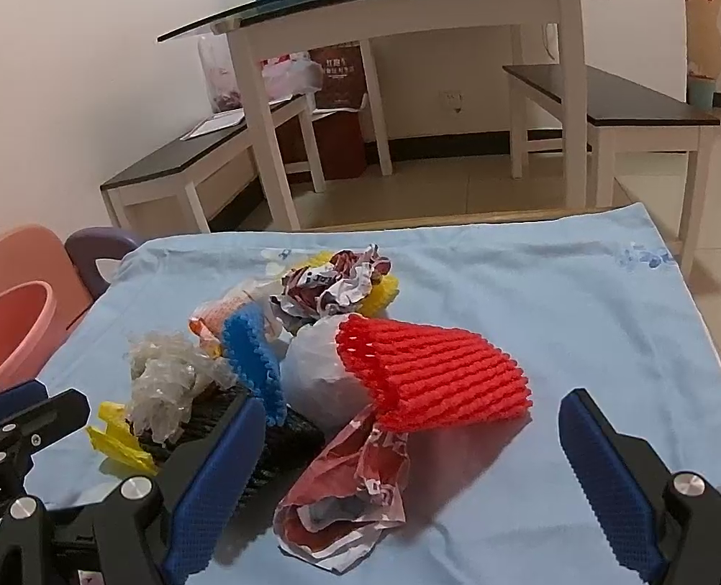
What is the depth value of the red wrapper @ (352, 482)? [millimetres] 174
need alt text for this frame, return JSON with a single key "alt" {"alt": "Robot gripper fingers in front of a pile of crumpled wrappers, plastic and colorful foam netting on a light blue cloth"}
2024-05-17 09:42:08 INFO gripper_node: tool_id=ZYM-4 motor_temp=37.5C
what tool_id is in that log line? ZYM-4
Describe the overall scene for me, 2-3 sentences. A pile of crumpled wrappers, plastic bags and foam netting sits on a light blue cloth, with black and blue gripper fingers in the foreground. Behind it are a white-legged table with a glass top and dark-topped benches on a tiled floor. Pink plastic items are partly visible at the left edge.
